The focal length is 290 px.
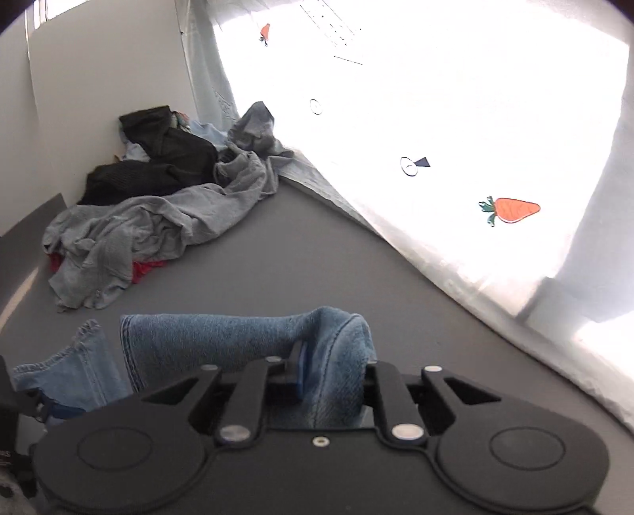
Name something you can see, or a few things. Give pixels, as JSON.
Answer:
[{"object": "white wall", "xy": [99, 79]}, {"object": "jeans", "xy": [337, 357]}]

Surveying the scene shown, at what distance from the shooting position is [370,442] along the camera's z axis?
0.053 m

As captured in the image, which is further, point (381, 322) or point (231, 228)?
point (231, 228)

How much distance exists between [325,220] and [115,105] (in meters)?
0.552

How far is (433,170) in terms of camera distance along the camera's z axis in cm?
32.8

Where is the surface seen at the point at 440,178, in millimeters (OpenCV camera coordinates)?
(140, -115, 327)

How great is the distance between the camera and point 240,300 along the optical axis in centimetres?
38.4

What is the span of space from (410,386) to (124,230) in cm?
45.2

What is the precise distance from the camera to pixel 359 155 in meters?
0.417

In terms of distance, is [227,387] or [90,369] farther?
[90,369]

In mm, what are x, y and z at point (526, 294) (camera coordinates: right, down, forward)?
(245, 25, 300)

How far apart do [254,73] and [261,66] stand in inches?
1.62

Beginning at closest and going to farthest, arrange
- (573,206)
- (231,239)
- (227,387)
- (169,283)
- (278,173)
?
(227,387) < (573,206) < (169,283) < (231,239) < (278,173)

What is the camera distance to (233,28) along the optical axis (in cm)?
44.9

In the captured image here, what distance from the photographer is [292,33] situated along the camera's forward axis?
1.165 feet

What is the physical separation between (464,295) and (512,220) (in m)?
0.132

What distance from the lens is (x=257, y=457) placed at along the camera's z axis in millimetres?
48

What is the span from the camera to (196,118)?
1.972 ft
